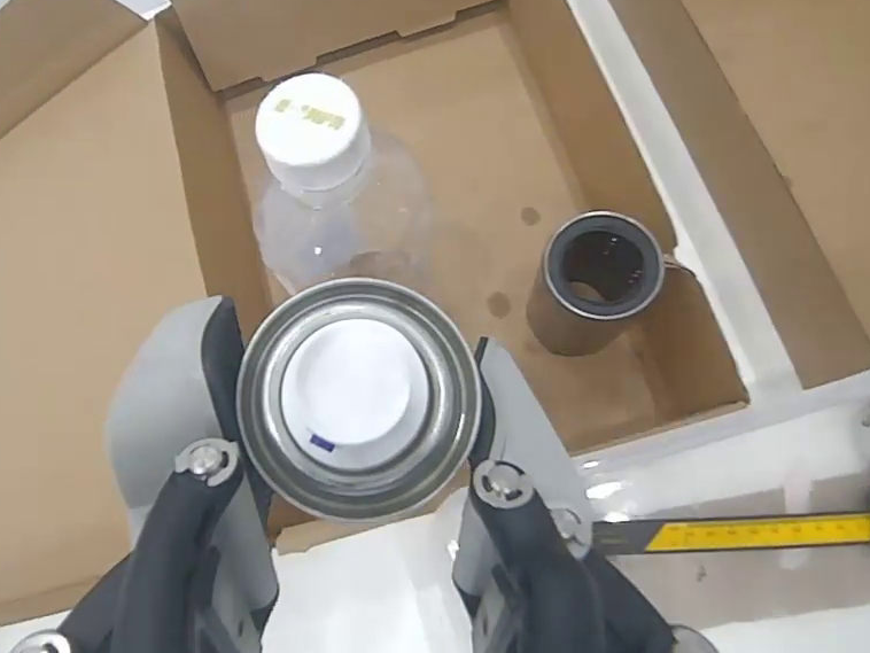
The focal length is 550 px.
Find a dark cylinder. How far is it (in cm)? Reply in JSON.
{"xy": [600, 273], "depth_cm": 26.5}
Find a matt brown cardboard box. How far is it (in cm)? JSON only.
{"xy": [79, 197], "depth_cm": 32.6}
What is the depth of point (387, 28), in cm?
35.4
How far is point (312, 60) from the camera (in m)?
0.363
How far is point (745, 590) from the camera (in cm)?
25.8
